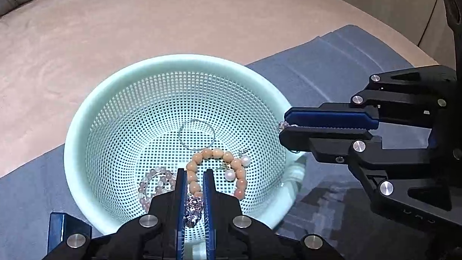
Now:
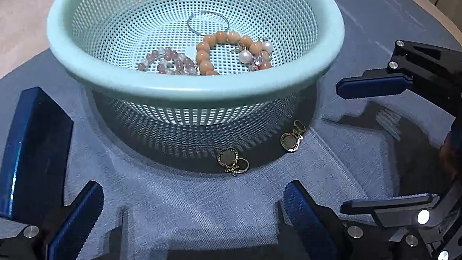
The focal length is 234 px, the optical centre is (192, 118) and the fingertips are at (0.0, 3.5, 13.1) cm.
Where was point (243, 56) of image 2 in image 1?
[226, 175]
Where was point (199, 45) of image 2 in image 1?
[188, 165]
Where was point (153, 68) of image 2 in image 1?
[151, 185]
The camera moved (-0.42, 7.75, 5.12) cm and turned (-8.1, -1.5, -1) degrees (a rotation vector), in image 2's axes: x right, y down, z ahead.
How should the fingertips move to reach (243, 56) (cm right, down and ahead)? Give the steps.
Match in image 1: (226, 175)
Lens distortion: small
With the camera's turn undone = (226, 175) rotated by (8.1, 1.5, 1) degrees = (231, 142)
Disparity in y = 142 - 56 = 86 px
Pixels from centre = 142 - 118 = 24 px
Depth = (focal length * move down - pixels from centre * move ahead) / disparity = (234 * 7.75 - 24 * 5.12) / 86 = (1813.5 - 122.88) / 86 = 1690.62 / 86 = 19.7 cm
Right of the camera ~ 4.5 cm
Down from the camera ~ -5.4 cm
From the fingertips = (right, down, depth) - fingertips = (4.5, -5.4, 19.7) - (0.0, 3.5, 13.1) = (4.5, -8.9, 6.6) cm
Is that point where the fingertips would close? no
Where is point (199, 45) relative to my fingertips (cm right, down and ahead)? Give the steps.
Match in image 1: (188, 165)
Lens distortion: small
With the camera's turn undone = (188, 165) rotated by (8.1, 1.5, 1) degrees = (194, 131)
Disparity in y = 131 - 45 = 86 px
Pixels from centre = 131 - 118 = 13 px
Depth = (focal length * move down - pixels from centre * move ahead) / disparity = (234 * 7.75 - 13 * 5.12) / 86 = (1813.5 - 66.56) / 86 = 1746.94 / 86 = 20.3 cm
Right of the camera ~ 0.6 cm
Down from the camera ~ -6.5 cm
From the fingertips = (right, down, depth) - fingertips = (0.6, -6.5, 20.3) - (0.0, 3.5, 13.1) = (0.6, -10.0, 7.2) cm
Is that point where the fingertips would close? no
